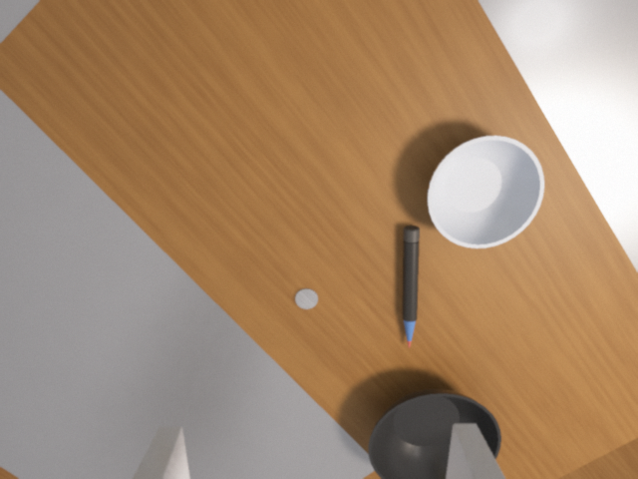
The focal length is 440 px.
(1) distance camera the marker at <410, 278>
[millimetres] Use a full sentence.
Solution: The camera sees the marker at <410, 278> at a depth of 391 mm.
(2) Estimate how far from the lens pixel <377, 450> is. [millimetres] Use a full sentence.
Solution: In this image, the depth of pixel <377, 450> is roughly 446 mm.
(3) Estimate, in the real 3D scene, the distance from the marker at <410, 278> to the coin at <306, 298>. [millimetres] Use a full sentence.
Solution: In the real scene, the marker at <410, 278> and the coin at <306, 298> are separated by 96 mm, point to point.
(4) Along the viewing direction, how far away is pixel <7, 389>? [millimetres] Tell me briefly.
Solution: Looking through the camera, pixel <7, 389> is about 447 mm away.
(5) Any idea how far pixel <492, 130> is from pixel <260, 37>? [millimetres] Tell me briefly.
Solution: Going straight from pixel <492, 130> to pixel <260, 37> covers 196 mm.
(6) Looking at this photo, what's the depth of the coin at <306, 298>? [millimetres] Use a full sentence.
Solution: Seen from the camera, the coin at <306, 298> lies at a depth of 410 mm.
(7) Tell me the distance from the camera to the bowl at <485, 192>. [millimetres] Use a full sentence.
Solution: Seen from the camera, the bowl at <485, 192> lies at a depth of 373 mm.
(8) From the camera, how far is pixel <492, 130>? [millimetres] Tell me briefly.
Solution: From the lens, pixel <492, 130> is about 358 mm away.
